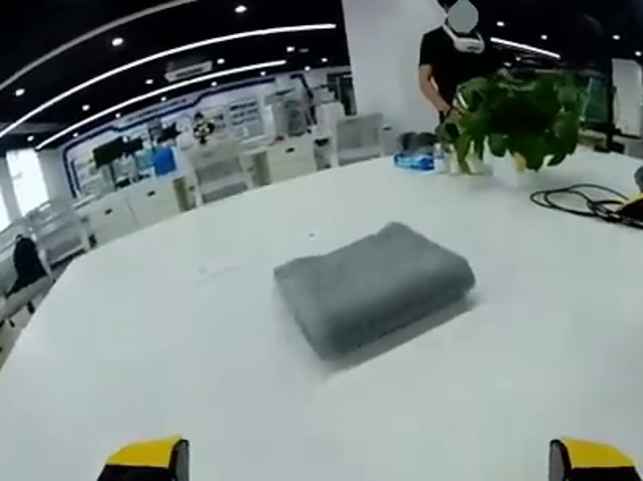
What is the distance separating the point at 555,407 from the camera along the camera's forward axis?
18.4cm

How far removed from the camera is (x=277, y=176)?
2.856 m

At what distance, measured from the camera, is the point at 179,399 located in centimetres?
27.9

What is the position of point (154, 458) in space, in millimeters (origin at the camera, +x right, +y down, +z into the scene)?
(-57, 64, 80)

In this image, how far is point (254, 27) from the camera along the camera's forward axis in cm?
463.1

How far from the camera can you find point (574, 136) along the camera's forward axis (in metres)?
0.562

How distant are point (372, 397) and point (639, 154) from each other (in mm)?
3670

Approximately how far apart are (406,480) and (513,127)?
2.404 ft

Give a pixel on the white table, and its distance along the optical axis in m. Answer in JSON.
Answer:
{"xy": [365, 445], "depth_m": 0.202}

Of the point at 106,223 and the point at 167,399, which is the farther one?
the point at 106,223

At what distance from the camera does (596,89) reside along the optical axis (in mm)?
1276

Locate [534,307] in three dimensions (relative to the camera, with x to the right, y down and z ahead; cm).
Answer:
(22.5, 6.7, 30.1)

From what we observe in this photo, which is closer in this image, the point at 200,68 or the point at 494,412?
the point at 494,412

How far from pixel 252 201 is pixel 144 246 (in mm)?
332

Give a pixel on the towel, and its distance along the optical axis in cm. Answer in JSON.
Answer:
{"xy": [374, 287], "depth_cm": 33.0}

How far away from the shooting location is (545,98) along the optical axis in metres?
0.584

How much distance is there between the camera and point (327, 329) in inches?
11.53

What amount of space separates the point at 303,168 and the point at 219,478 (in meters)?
2.818

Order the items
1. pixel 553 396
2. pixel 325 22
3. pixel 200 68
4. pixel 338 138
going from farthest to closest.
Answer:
pixel 200 68
pixel 325 22
pixel 338 138
pixel 553 396
